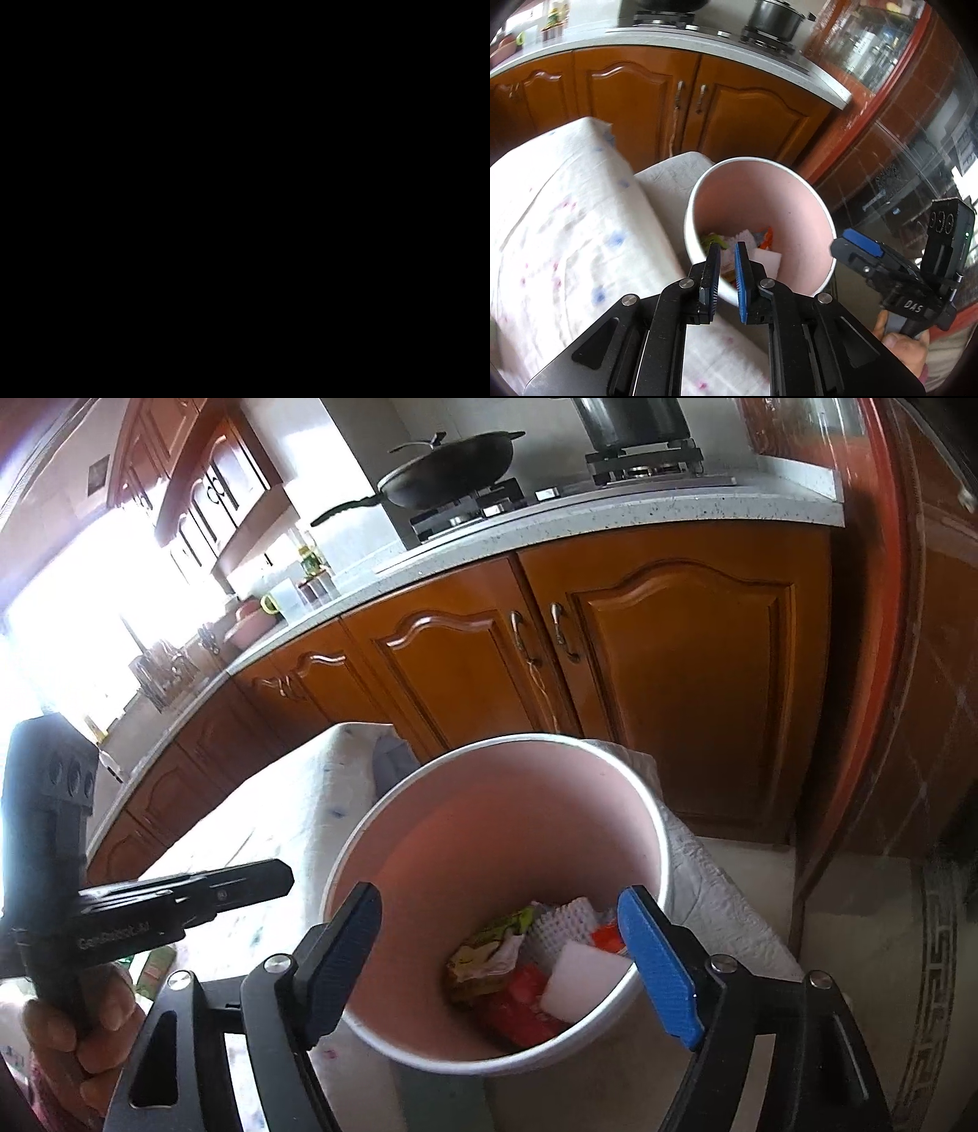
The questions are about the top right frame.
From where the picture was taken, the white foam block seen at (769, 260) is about 30.3 cm away.
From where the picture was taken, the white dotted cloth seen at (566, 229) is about 14.5 cm away.
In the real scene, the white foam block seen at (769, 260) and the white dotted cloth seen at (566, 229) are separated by 29.9 cm, point to point.
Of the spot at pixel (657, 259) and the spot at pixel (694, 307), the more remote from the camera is the spot at pixel (657, 259).
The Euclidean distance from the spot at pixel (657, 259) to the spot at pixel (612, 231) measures 5.5 cm.
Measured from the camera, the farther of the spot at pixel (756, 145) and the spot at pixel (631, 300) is the spot at pixel (756, 145).
